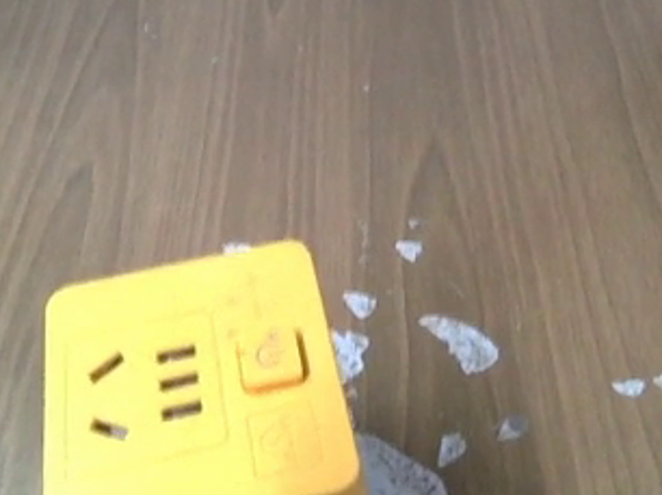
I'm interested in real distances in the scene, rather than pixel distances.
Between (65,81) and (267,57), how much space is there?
0.282 ft

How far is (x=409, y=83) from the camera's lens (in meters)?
0.343

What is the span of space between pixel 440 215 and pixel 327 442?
152 millimetres

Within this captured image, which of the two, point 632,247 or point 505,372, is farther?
point 632,247

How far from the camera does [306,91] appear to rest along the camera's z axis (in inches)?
13.53

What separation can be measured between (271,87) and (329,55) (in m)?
0.030

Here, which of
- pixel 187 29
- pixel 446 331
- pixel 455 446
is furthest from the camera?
pixel 187 29

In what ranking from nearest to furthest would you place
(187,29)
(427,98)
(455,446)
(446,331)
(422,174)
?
(455,446) < (446,331) < (422,174) < (427,98) < (187,29)

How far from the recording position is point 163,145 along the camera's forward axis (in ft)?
1.087

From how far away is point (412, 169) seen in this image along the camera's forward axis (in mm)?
314

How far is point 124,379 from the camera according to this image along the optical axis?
17.2 cm

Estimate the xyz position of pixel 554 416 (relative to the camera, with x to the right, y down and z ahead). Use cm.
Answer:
(6.7, 5.0, 25.3)

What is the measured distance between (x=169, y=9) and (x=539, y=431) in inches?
9.81

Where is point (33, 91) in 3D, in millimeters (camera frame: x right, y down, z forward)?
(-125, -66, 355)

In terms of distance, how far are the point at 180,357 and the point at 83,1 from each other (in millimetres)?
271

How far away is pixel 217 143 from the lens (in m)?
0.329

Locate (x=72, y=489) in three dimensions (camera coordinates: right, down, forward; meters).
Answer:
(-0.048, 0.044, 0.160)

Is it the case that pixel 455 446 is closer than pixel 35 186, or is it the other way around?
pixel 455 446

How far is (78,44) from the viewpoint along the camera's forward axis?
1.220 ft

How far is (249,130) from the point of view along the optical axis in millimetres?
333

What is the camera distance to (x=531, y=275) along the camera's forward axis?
283 millimetres

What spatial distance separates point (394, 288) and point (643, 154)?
11.0cm

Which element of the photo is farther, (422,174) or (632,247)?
(422,174)
